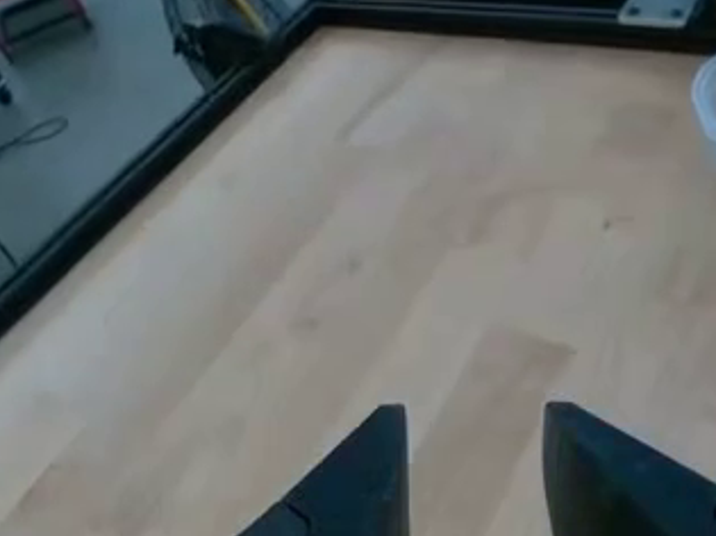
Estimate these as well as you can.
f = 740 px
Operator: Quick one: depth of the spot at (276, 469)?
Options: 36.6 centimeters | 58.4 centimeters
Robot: 36.6 centimeters
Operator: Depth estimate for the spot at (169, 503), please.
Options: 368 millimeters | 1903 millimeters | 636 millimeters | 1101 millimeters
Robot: 368 millimeters
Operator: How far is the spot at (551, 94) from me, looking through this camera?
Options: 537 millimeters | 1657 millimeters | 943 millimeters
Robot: 537 millimeters
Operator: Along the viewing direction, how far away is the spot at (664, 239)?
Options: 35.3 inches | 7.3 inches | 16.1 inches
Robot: 16.1 inches
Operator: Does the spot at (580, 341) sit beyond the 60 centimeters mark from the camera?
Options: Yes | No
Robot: No
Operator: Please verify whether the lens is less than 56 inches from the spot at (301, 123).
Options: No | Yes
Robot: Yes
